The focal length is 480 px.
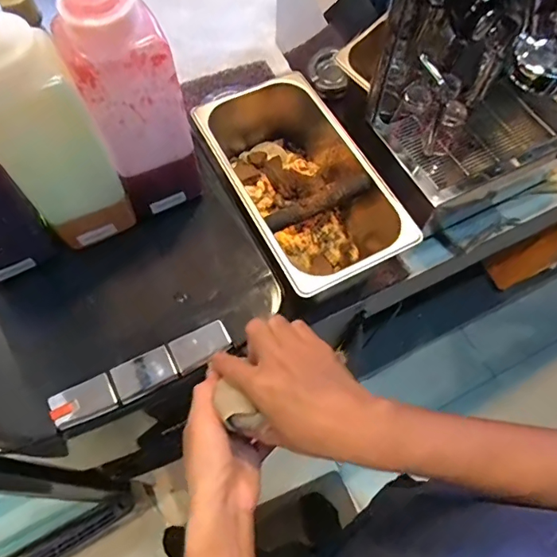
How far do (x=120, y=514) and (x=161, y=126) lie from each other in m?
0.987

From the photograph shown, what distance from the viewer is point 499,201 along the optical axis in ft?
2.554

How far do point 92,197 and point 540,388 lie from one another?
200.3 centimetres

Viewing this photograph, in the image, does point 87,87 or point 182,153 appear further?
point 182,153

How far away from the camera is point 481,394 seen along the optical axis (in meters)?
1.762

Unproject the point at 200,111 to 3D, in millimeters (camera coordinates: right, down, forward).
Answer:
(-107, -229, 652)

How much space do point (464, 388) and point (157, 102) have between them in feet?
5.353

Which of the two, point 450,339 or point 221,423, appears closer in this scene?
point 221,423

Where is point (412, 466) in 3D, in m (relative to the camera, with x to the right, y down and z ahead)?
(0.098, 0.138, 0.348)

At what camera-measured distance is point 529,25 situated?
55.2 centimetres

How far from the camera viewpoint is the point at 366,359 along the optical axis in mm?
1664

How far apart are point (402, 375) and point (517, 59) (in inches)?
50.83

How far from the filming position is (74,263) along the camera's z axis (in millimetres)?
488

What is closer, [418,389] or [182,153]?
[182,153]

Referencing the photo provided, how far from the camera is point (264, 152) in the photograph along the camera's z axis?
2.280 ft

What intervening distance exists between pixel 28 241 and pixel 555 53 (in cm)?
62.9

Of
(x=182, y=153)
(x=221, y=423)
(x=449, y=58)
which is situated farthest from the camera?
(x=449, y=58)

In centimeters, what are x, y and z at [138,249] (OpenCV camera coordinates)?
(-14.9, -3.1, 50.6)

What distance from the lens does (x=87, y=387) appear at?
0.438 meters

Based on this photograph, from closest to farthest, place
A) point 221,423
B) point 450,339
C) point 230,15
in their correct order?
point 221,423 → point 230,15 → point 450,339

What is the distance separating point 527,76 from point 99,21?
1.615 ft

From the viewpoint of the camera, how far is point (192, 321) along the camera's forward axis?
1.556 ft

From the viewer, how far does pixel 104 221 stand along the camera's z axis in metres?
0.489
